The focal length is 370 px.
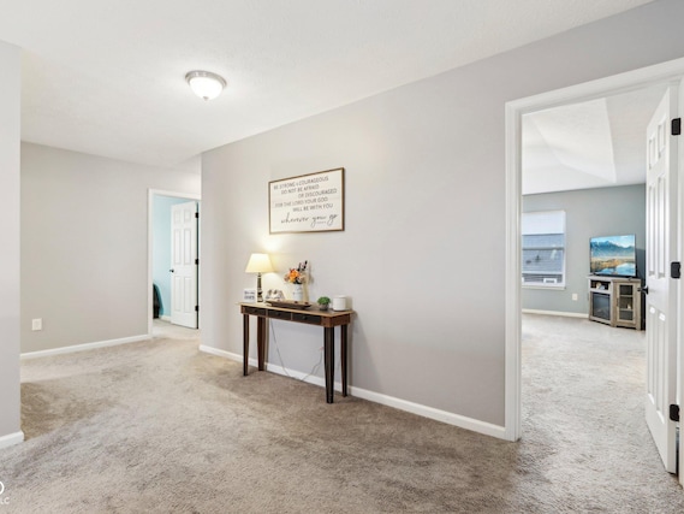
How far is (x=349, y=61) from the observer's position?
2.52 meters

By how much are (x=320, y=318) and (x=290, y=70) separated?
184 centimetres

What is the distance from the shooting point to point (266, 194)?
12.7 feet

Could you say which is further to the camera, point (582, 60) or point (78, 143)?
point (78, 143)

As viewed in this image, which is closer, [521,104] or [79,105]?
[521,104]

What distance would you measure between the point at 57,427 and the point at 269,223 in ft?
7.64

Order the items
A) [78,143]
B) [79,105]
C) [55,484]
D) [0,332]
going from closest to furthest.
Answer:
[55,484]
[0,332]
[79,105]
[78,143]

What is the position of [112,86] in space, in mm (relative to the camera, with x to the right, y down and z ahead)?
(-1773, -1319, 2861)

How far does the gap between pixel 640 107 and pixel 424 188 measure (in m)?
2.10

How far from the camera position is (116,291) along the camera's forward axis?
16.2ft

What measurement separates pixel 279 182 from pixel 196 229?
2.74m

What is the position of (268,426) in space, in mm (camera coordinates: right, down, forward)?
(-497, 1151, 2524)

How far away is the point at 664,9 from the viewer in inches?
74.4

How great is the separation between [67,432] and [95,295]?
2780mm

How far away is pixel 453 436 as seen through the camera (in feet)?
7.87

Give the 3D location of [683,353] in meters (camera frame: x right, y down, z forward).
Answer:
(1.67, 0.47, 1.83)

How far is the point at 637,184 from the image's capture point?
253 inches

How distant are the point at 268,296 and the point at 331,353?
1098 mm

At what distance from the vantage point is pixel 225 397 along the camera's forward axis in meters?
3.04

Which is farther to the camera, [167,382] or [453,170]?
[167,382]

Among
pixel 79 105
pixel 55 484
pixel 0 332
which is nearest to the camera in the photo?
pixel 55 484

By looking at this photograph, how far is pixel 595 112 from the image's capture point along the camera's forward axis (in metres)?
3.32

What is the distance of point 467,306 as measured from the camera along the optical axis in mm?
2532
